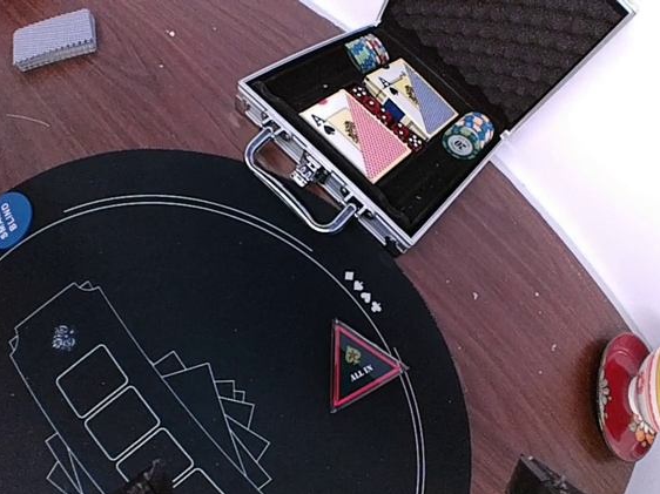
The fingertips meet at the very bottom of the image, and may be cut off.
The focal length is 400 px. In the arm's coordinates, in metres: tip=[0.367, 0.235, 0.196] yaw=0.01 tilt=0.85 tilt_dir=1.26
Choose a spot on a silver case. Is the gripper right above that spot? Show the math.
Silver case: at (314, 167)
Where the gripper would land: (258, 452)
Error right in the image ≈ 0.029 m
Error up in the image ≈ 0.215 m
Image right, in the arm's axes = (cos(yaw), sin(yaw)) = (cos(0.01), sin(0.01)) = (1.000, 0.010)
Image up, in the arm's axes = (-sin(yaw), cos(yaw)) = (-0.010, 1.000)
Move = error right · image right + error up · image up = 0.029 · (1.000, 0.010) + 0.215 · (-0.010, 1.000) = (0.027, 0.215) m
Target = tip + move = (0.367, 0.235) + (0.027, 0.215) = (0.394, 0.450) m
Length of the move = √(0.027² + 0.215²) = 0.217 m
Lined up (within 0.02 m)? 0.217 ≥ 0.02, so no
